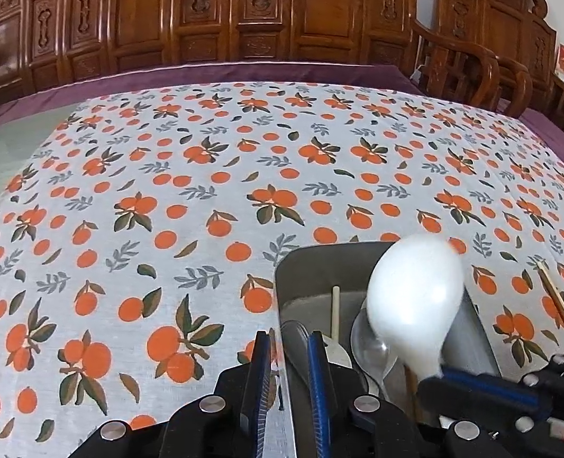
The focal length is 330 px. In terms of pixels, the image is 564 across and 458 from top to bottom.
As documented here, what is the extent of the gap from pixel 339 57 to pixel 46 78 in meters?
1.24

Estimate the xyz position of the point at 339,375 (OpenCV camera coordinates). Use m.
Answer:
(0.018, 0.045, 0.093)

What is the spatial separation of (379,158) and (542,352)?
0.954ft

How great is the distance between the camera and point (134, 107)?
1.638ft

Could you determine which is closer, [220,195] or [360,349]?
[360,349]

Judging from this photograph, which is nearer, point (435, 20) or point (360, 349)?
point (360, 349)

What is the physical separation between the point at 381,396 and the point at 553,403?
0.367 feet

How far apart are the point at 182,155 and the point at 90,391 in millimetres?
283

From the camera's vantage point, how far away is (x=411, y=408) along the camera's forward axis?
0.17 meters

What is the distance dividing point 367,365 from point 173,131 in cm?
38.3

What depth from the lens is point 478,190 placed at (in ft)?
1.20

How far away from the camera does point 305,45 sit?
1081 millimetres

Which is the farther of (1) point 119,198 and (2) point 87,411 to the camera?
(1) point 119,198

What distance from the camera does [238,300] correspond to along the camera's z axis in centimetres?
23.4

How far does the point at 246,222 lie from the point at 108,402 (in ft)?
0.62

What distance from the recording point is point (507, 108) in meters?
0.71

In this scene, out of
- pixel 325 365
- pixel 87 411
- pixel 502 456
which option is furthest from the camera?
pixel 87 411

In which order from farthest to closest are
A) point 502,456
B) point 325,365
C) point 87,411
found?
point 87,411, point 325,365, point 502,456

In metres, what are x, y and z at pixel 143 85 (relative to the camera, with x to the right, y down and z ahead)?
(-0.449, -0.476, 0.919)

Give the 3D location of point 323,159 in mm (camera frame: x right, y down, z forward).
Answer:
(49, -83, 378)

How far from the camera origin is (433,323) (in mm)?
119

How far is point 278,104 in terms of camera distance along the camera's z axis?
1.629ft

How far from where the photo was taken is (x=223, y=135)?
41.6 cm
